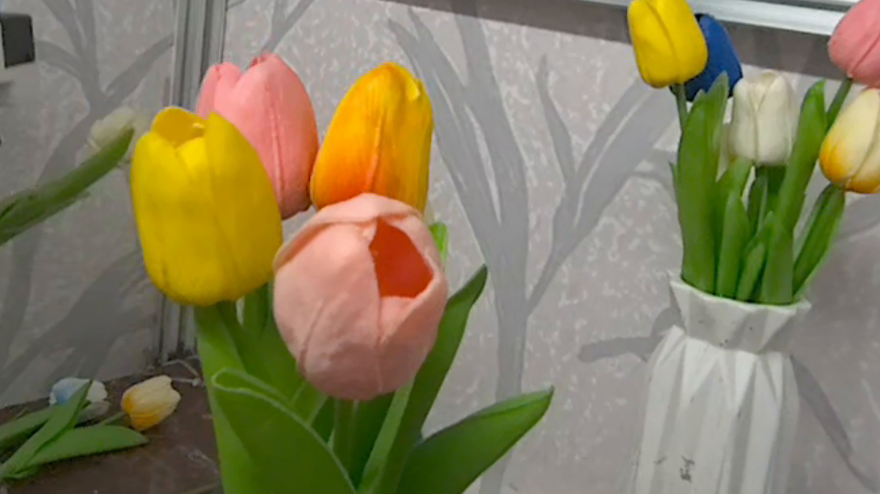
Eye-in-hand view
1. The white vase would end up on which side, left or right, if the picture were turned through 360°?
A) left B) right
B
2. Would rotating the camera to the right push the white vase further from the centre of view?
A) no B) yes
A
